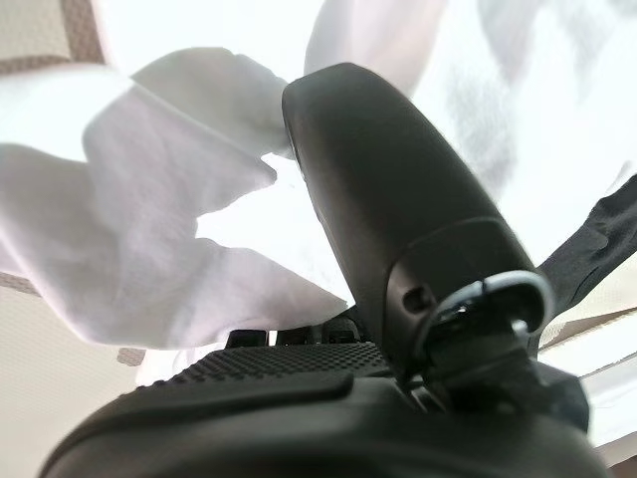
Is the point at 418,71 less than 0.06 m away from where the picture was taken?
no

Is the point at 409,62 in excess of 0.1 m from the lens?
yes

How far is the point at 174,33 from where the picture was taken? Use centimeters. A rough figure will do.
Estimated at 11 cm.

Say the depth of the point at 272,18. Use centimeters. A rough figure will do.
It's roughly 11 cm from the lens.

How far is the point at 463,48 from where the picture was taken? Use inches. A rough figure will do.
About 5 in from the camera.

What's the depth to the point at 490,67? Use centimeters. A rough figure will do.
It's 13 cm away.

